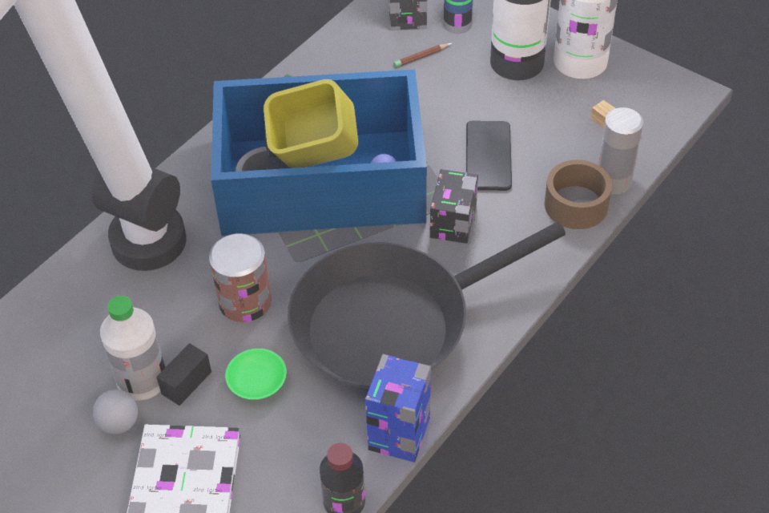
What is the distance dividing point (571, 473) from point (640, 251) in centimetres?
55.3

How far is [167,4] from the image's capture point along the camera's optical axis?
10.339 feet

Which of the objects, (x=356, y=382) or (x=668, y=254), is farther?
(x=668, y=254)

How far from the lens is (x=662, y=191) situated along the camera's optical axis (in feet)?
8.930

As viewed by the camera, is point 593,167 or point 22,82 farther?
point 22,82

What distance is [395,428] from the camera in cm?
154.8

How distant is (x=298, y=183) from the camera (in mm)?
1766

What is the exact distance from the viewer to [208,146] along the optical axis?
6.423 ft

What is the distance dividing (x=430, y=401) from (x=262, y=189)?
0.384 m

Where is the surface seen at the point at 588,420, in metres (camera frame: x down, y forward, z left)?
(0.307, 2.365, -0.382)

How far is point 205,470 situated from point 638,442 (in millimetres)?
1029

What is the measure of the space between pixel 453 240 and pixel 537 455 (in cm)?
65.6

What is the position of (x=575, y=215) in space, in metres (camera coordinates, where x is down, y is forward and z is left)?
(-0.059, 1.813, -0.274)

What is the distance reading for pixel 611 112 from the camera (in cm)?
179.6

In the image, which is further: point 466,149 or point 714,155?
point 714,155

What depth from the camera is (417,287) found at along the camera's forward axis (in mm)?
1770

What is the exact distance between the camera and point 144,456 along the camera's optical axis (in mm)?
1591
